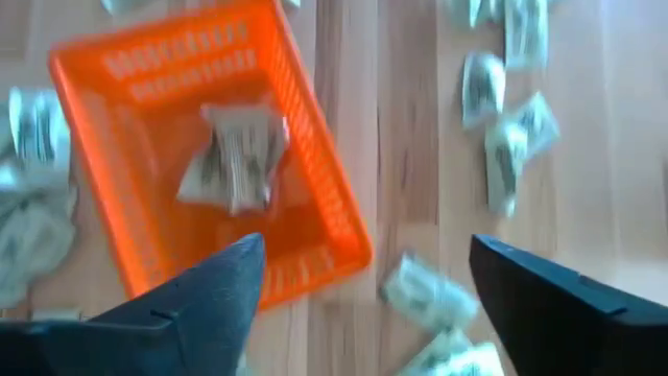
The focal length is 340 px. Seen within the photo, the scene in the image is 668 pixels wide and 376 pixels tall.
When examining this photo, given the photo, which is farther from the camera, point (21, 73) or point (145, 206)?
point (21, 73)

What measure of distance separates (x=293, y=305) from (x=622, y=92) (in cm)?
29.1

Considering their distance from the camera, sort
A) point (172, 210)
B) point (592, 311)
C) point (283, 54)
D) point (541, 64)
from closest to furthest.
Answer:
point (592, 311)
point (283, 54)
point (172, 210)
point (541, 64)

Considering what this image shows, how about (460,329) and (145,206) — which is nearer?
(145,206)

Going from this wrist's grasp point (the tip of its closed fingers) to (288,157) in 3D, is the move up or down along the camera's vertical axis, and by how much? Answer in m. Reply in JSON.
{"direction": "up", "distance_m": 0.039}

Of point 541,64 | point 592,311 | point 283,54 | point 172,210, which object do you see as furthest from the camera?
point 541,64

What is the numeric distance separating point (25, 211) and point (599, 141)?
381 mm

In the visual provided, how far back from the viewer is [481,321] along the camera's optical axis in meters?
0.229

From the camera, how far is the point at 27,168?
0.196 metres

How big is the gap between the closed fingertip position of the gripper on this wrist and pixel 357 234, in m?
0.060

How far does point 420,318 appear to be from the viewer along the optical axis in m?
0.223

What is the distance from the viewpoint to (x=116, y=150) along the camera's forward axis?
0.179 m

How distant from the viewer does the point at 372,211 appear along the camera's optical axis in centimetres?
22.8

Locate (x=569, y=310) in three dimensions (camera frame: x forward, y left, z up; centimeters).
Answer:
(6.7, -4.6, -2.4)

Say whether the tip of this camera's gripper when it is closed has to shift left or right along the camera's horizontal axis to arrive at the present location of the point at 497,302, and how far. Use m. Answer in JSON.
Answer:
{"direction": "right", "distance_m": 0.032}

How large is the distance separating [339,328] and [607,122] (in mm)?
249

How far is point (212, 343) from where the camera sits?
0.072 m

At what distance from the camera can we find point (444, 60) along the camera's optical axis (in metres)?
0.245

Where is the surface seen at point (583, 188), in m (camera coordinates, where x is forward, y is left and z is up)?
(0.247, -0.180, 0.001)

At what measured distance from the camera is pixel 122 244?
0.156 m

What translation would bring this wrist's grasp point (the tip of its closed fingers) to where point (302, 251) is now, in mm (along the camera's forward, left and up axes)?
(106, 34, -20)

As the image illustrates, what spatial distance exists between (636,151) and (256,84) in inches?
11.21

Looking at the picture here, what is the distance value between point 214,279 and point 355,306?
0.527ft

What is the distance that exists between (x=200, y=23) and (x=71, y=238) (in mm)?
143

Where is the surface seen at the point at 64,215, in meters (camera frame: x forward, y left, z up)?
(0.199, 0.163, -0.015)

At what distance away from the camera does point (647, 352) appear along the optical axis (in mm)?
52

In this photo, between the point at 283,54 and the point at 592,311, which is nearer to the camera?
the point at 592,311
